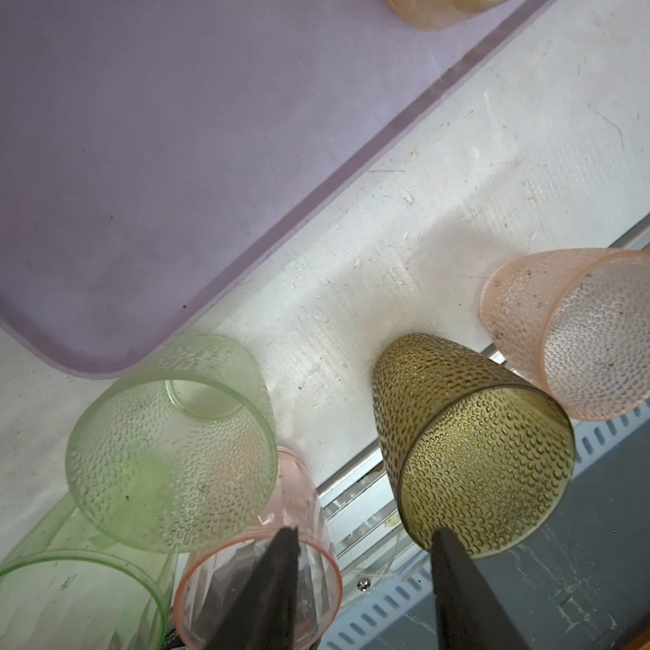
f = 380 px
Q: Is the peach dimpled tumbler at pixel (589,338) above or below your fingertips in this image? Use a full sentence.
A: In the image, the peach dimpled tumbler at pixel (589,338) is above the fingertips.
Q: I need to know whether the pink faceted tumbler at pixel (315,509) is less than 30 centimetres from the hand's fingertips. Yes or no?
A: Yes
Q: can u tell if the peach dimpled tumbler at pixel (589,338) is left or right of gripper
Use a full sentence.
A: The side of the gripper that the peach dimpled tumbler at pixel (589,338) is on is the right.
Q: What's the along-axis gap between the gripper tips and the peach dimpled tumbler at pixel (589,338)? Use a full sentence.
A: The axial distance from the jaws to the peach dimpled tumbler at pixel (589,338) is 12.9 centimetres.
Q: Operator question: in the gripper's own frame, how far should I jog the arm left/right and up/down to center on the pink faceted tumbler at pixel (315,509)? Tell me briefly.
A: You'd move 2.3 centimetres to the left and 7.2 centimetres down.
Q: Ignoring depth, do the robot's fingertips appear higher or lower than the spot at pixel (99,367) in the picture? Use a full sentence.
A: The robot's fingertips are lower in the picture.
